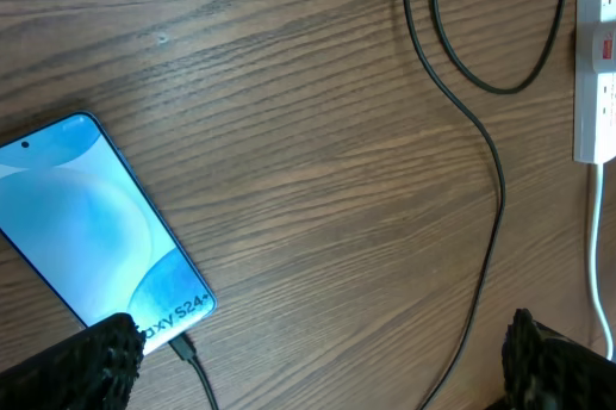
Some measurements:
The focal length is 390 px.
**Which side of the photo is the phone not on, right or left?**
right

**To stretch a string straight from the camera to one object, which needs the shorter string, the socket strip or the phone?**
the phone

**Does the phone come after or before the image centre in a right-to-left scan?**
after

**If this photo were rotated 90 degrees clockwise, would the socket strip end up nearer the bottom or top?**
bottom

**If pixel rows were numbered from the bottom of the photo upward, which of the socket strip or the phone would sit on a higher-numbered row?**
the socket strip

